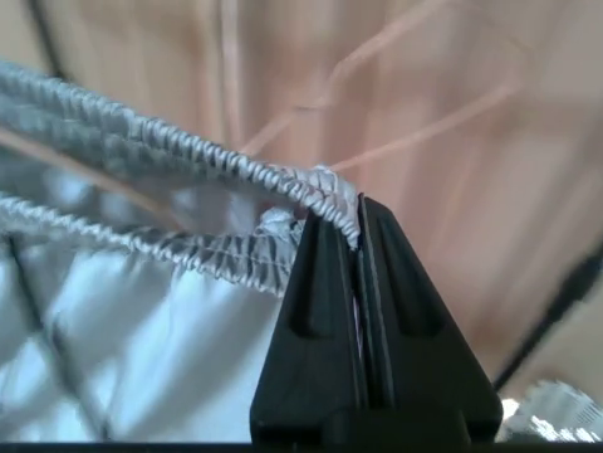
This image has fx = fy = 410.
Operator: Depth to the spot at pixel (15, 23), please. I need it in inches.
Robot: about 33.8 inches
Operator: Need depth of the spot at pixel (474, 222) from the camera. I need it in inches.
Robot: about 32.9 inches
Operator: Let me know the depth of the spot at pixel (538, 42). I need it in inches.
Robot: about 23.1 inches
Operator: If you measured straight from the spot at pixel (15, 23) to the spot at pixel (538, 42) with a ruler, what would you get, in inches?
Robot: about 39.2 inches
